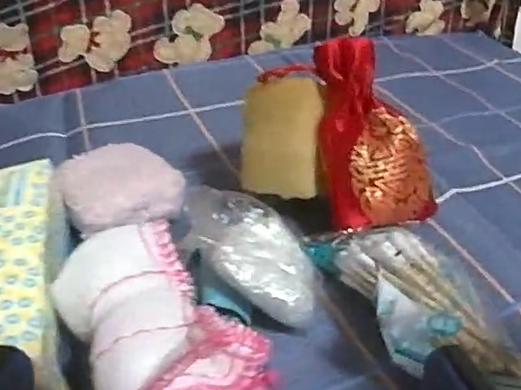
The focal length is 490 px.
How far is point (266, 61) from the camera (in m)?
0.490
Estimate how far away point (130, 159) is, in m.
0.284
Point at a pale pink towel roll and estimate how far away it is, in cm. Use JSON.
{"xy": [112, 182], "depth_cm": 26.3}
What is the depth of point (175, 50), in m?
0.487
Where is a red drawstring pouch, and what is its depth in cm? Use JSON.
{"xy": [368, 145], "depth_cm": 24.2}
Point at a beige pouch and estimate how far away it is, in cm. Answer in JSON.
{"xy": [277, 138], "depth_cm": 25.6}
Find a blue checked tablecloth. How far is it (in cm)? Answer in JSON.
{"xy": [520, 178], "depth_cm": 31.1}
